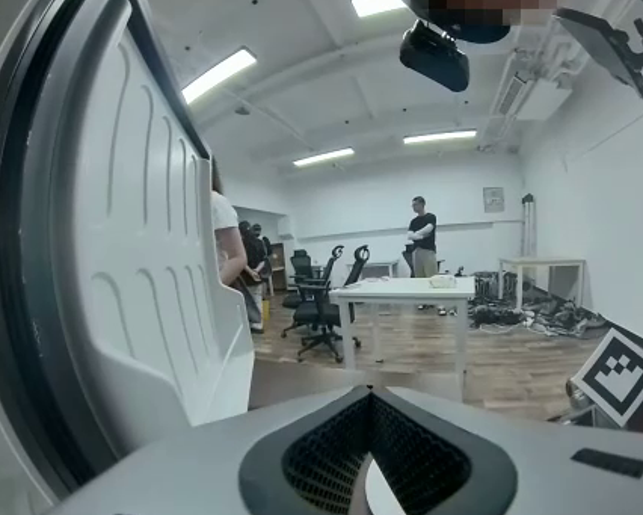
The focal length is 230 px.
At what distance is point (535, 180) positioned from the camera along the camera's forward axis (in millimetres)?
3039

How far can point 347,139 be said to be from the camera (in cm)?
425.4

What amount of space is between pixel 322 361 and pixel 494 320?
2.310m

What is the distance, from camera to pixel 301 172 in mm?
5755

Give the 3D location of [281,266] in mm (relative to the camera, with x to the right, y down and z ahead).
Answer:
(-1058, 234, 6078)

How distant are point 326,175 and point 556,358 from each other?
17.917 ft

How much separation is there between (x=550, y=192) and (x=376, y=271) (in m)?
3.626

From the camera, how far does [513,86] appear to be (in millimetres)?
1860

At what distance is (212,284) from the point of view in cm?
40.2

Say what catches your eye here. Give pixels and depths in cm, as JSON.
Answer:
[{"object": "white table", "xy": [403, 289], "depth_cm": 135.2}]

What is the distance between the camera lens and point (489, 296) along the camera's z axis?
3.306m

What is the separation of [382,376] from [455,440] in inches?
16.38

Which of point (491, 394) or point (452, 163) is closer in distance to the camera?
point (491, 394)

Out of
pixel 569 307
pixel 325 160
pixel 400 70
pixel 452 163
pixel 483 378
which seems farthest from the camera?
pixel 325 160

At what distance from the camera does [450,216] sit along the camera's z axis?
170.81 inches

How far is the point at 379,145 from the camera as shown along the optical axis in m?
4.486

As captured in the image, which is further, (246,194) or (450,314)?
(246,194)

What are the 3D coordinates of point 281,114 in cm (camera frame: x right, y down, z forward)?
(-74.4, -243.2, 362.6)
